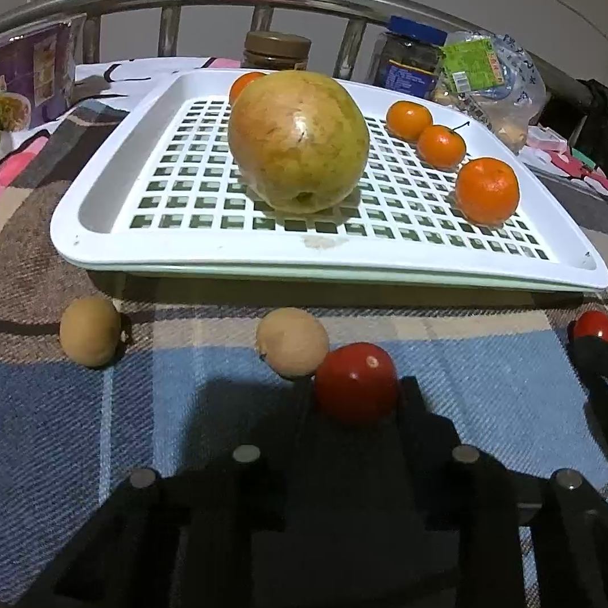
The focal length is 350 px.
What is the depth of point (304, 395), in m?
0.107
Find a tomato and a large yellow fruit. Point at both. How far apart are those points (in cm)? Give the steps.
Tomato: at (358, 376), depth ~ 11.1 cm
Large yellow fruit: at (297, 129), depth ~ 12.7 cm
Gap in the image plane ~ 9.5 cm
Depth gap = 12.7 - 11.1 = 1.6 cm
Straight-line distance = sqrt(gap in the image plane**2 + depth gap**2) = sqrt(9.5**2 + 1.6**2) = 9.6 cm
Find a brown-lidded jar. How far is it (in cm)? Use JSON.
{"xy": [269, 50], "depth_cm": 27.7}
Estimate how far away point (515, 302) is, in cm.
19.5
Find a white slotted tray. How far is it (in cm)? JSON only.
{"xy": [158, 199], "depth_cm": 16.0}
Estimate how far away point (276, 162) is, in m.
0.132
